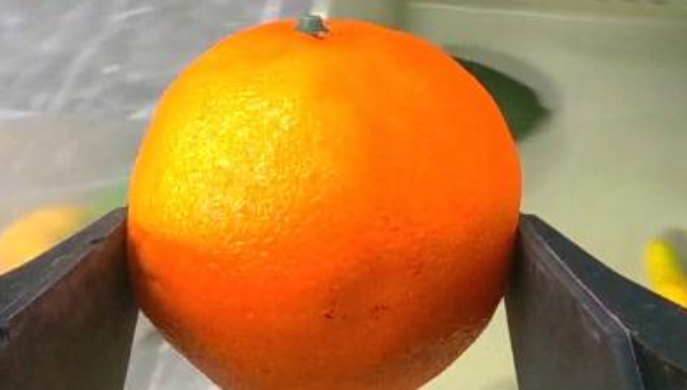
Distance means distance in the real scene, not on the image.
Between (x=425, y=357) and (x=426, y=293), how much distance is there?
13 mm

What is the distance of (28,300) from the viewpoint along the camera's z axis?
0.098 m

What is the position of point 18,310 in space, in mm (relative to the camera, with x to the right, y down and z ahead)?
(-40, 14, 94)

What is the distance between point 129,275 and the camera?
0.135m

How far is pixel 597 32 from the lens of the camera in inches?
15.65

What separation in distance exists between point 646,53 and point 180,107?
0.326m

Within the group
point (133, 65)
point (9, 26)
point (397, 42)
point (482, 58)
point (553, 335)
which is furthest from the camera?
point (9, 26)

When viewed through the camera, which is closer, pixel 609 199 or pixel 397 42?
pixel 397 42

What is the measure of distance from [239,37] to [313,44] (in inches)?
0.64

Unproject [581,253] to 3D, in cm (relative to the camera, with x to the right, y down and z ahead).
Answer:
(3.7, 0.9, 11.6)

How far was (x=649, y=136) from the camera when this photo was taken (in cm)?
38.3

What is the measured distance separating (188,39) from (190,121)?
1.208ft

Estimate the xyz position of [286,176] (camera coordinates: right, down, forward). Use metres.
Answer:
(-0.009, -0.003, 0.117)

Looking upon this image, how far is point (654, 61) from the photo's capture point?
0.387 m

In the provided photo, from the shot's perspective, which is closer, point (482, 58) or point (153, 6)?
point (482, 58)

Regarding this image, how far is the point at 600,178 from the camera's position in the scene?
0.388m

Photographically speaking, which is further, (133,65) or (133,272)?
(133,65)

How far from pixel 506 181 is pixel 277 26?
0.166ft

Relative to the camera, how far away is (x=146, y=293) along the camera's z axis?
13.3 cm

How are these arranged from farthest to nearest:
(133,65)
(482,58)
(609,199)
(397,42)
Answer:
(133,65) → (482,58) → (609,199) → (397,42)

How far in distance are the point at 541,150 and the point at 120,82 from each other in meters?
0.269

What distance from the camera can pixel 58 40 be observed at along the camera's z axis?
0.507m

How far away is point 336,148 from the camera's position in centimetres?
11.8
